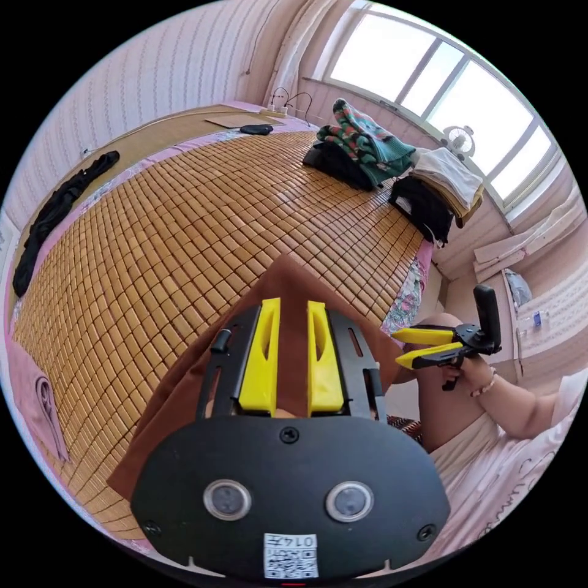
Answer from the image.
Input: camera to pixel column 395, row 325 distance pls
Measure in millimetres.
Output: 337 mm
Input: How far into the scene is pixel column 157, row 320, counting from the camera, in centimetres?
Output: 22.3 cm
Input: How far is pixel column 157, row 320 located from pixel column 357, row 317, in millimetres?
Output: 339 mm
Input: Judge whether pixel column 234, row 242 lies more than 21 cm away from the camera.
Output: Yes
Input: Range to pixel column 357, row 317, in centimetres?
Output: 29.6 cm
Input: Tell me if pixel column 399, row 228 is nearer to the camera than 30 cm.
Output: No
